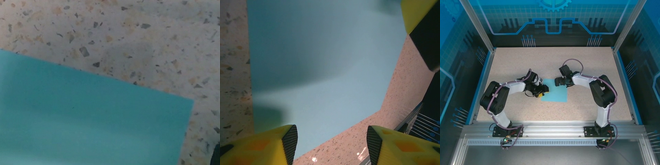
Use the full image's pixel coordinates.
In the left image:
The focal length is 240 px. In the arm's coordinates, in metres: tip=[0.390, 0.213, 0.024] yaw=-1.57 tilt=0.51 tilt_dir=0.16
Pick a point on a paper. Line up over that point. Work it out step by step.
Paper: pixel (48, 126)
Where the gripper would land: (97, 148)
Gap right in the image: about -0.022 m
Gap up in the image: about 0.010 m
Image right, in the arm's axes = (cos(yaw), sin(yaw)) = (cos(-1.57), sin(-1.57)) = (0.001, -1.000)
Image up, in the arm's axes = (-sin(yaw), cos(yaw)) = (1.000, 0.001)
Move = gap right * image right + gap up * image up = -0.022 * (0.001, -1.000) + 0.010 * (1.000, 0.001) = (0.010, 0.022) m
Target = tip + move = (0.390, 0.213) + (0.010, 0.022) = (0.400, 0.235) m
Length of the move = sqrt(0.010^2 + 0.022^2) = 0.024 m
Lined up already (within 0.02 m)? 0.024 >= 0.02, so no
